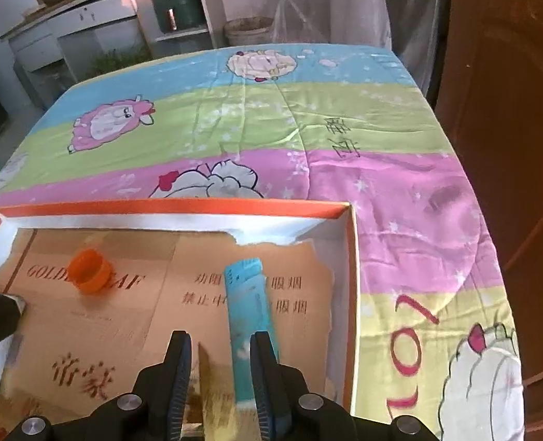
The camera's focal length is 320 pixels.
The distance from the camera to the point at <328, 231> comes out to 188mm.
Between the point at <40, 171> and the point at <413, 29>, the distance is 1385mm.
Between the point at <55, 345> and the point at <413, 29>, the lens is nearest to the point at <55, 345>.
